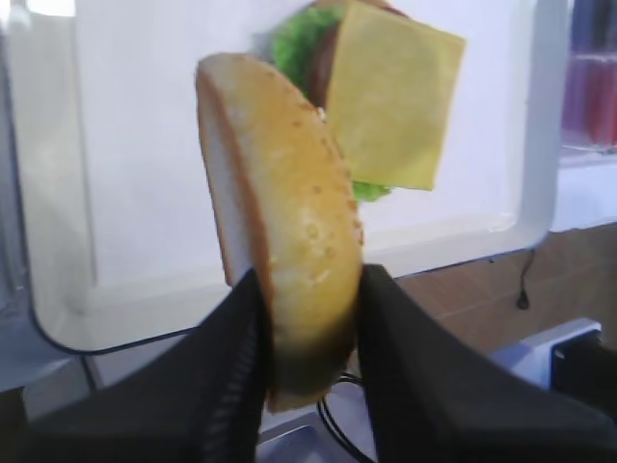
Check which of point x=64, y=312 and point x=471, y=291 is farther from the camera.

point x=471, y=291

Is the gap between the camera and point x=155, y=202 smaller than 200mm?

No

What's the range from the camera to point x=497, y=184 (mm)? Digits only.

376

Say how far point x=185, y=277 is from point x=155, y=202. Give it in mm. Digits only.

46

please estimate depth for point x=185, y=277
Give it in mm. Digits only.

267

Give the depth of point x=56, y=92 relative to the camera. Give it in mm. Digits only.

225

